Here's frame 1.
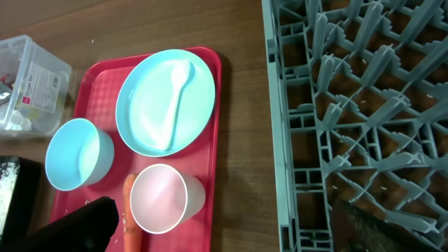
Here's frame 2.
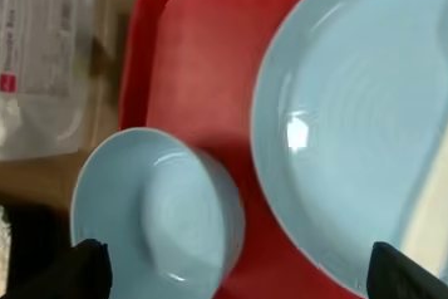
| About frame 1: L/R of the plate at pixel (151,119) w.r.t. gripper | left |
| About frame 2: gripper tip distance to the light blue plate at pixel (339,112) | 15.3 cm |
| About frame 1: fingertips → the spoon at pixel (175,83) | 31.8 cm |
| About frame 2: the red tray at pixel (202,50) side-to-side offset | left 2.3 cm |
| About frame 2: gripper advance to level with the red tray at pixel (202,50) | 20.3 cm |
